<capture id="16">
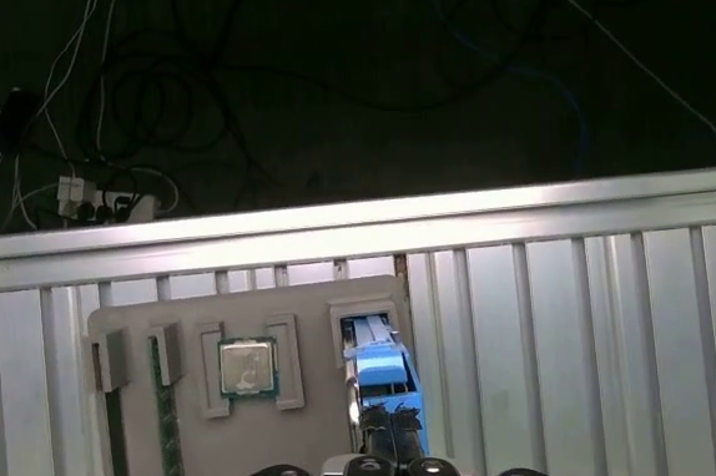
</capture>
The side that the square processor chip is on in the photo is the left.
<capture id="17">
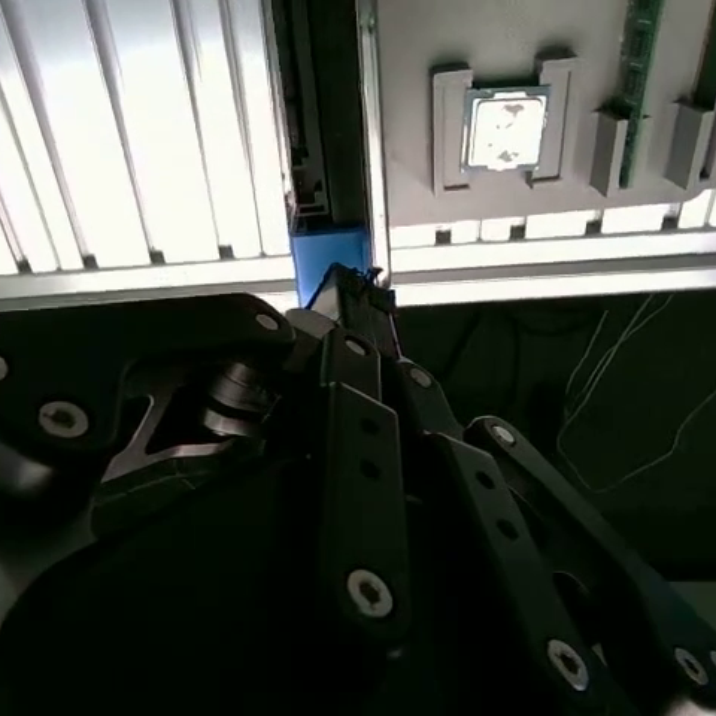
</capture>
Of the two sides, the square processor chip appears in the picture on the right.
